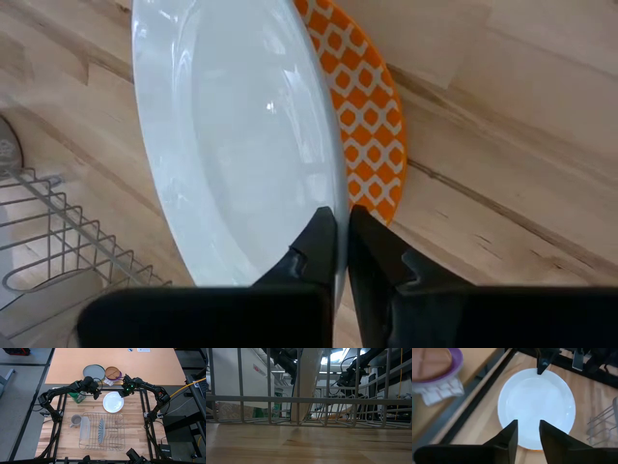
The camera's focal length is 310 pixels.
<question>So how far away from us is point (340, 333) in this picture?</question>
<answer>0.266 meters</answer>
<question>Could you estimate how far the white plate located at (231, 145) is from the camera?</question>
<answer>0.184 meters</answer>
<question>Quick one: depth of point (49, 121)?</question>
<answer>0.366 meters</answer>
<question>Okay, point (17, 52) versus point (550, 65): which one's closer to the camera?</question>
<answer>Point (550, 65)</answer>
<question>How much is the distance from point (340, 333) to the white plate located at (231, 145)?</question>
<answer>0.188 meters</answer>
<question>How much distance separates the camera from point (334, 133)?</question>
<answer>0.094 meters</answer>
